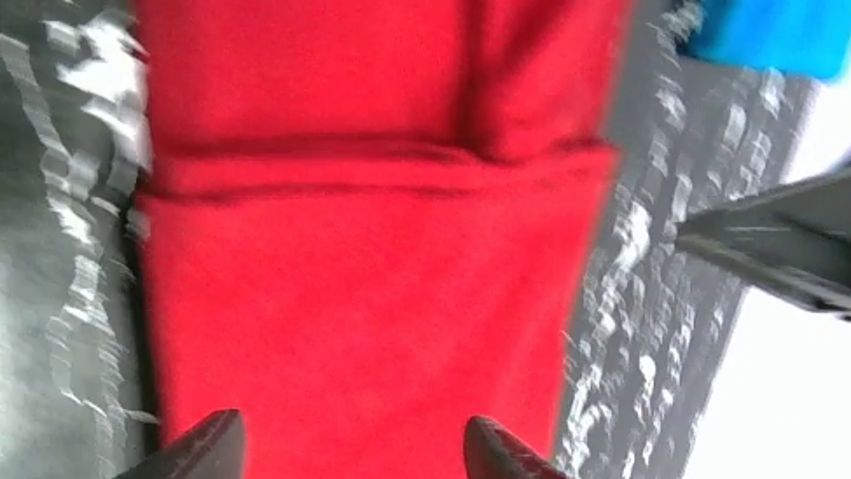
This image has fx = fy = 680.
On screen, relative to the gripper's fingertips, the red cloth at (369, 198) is higher.
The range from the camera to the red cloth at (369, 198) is 24.5 cm.
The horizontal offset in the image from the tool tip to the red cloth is 0.4 cm to the right.
